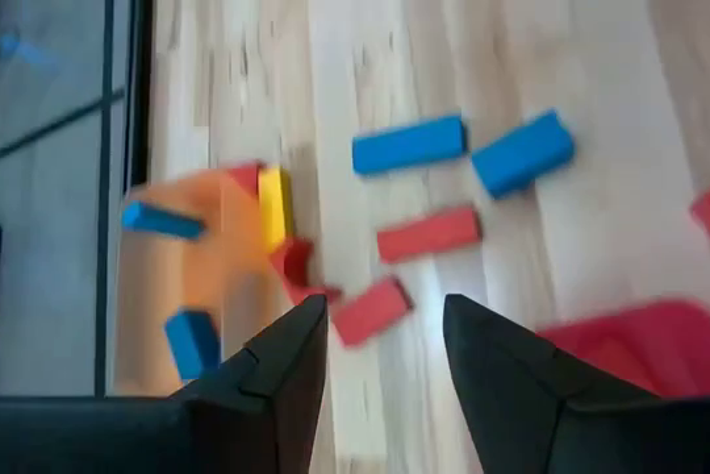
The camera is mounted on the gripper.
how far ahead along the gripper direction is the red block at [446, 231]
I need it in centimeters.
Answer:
19.4 centimeters.
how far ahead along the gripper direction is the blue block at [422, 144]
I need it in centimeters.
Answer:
23.6 centimeters.
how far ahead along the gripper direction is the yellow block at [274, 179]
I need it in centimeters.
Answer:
28.6 centimeters.
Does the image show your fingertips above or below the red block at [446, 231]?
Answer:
Below.
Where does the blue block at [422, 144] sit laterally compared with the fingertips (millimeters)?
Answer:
Right: 45 millimeters.
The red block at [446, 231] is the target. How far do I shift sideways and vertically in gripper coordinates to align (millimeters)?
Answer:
Right: 59 millimeters, down: 42 millimeters.
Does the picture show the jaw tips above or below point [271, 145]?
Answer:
Below.
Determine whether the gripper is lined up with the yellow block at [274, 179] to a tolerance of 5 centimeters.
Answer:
No.
